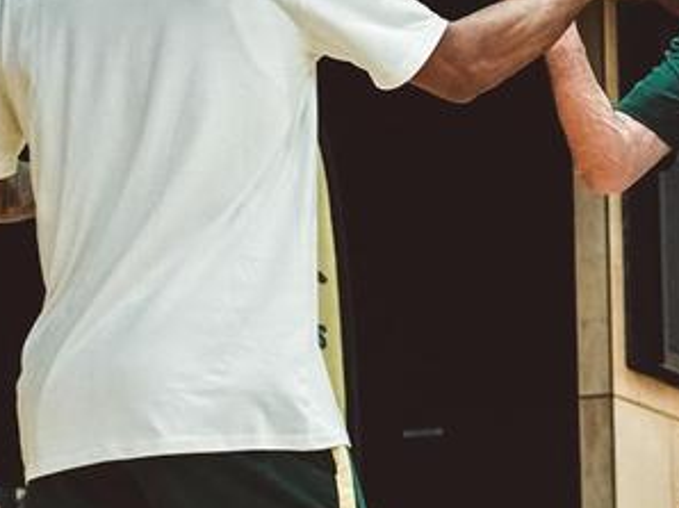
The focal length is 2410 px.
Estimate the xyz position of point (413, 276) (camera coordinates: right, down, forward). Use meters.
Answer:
(0.40, 0.12, 13.00)

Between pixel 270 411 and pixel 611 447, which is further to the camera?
pixel 611 447

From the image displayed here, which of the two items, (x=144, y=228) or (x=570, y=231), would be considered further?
(x=570, y=231)

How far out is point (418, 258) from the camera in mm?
13016

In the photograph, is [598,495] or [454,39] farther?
[598,495]

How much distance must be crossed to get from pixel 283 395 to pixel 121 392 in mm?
199

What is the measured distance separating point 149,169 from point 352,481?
470 millimetres

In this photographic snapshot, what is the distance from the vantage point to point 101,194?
3.08m

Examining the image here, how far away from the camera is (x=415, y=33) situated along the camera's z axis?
312 cm

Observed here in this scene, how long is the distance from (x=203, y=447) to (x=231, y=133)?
40 centimetres

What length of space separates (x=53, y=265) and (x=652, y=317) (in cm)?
919

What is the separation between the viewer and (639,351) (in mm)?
12136

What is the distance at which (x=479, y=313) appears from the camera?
1268cm

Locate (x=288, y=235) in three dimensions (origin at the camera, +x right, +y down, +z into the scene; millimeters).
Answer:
(-65, -23, 3063)

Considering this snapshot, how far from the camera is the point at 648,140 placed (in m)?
4.16

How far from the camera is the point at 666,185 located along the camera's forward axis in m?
12.2

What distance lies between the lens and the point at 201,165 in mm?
3030

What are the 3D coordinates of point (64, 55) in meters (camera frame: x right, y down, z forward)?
(-0.36, -0.26, 3.16)

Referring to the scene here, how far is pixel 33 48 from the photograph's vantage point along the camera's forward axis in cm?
322

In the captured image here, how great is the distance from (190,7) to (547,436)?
9330 millimetres

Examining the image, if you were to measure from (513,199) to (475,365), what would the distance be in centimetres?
90
